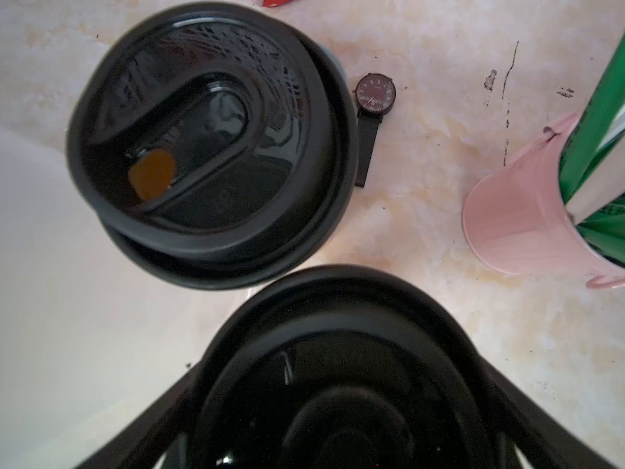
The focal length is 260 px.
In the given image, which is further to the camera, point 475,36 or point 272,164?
point 475,36

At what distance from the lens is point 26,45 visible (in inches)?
12.35

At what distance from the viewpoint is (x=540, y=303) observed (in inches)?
8.76

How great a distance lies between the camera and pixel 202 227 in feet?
0.245

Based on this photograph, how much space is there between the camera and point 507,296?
0.227 meters

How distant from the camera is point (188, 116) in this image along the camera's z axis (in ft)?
0.269

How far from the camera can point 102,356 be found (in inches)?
10.46

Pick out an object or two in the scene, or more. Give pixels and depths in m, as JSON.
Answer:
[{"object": "wristwatch", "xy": [374, 101], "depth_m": 0.255}]

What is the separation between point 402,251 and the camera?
0.243 meters

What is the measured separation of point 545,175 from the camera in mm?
134

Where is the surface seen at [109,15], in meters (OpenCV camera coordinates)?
(-0.222, -0.225, 0.308)

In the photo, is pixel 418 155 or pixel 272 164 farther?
pixel 418 155

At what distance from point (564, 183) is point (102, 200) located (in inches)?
7.47

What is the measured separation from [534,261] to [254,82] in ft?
0.660

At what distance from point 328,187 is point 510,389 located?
0.079 m

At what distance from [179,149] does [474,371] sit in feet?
0.342

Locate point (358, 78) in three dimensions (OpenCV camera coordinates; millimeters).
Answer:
(49, -152, 268)
